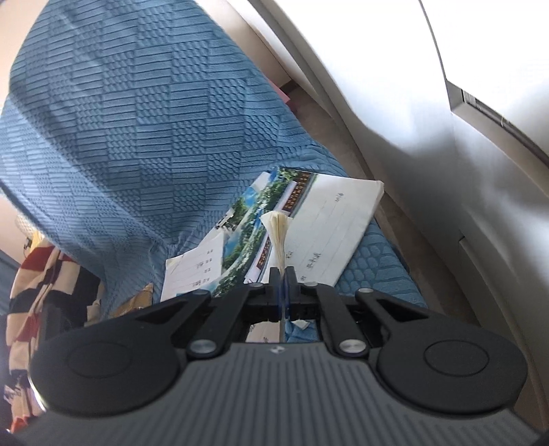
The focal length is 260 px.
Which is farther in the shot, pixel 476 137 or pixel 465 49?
pixel 476 137

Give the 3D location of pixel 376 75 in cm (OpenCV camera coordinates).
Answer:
(9.7, -13.9, 21.4)

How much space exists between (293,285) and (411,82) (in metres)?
0.177

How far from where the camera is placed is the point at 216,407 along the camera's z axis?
0.037 metres

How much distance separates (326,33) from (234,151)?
0.750 feet

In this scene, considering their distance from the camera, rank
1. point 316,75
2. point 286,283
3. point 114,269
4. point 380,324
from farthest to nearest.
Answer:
point 114,269
point 316,75
point 286,283
point 380,324

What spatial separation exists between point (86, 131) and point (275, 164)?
12.98 inches

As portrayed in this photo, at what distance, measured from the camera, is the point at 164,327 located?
0.062m

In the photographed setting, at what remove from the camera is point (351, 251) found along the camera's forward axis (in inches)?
9.18

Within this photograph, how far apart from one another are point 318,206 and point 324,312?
221 millimetres

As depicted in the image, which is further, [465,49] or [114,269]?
[114,269]

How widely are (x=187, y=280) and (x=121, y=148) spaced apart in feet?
0.795

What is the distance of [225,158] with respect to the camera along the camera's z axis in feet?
1.307

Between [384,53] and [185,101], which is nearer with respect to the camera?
[384,53]

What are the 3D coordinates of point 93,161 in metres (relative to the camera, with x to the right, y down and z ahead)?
(-0.323, -0.094, 0.350)

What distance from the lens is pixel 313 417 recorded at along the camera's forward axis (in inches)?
1.40

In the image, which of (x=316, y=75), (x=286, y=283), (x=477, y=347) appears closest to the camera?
(x=477, y=347)

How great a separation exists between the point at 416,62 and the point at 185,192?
1.300 ft

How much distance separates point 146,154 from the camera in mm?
367

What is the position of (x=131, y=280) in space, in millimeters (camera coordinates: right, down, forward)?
(-345, 152, 507)

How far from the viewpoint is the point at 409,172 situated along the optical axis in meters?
0.324

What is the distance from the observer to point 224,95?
1.082 ft

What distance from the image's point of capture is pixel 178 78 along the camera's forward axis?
0.303 m
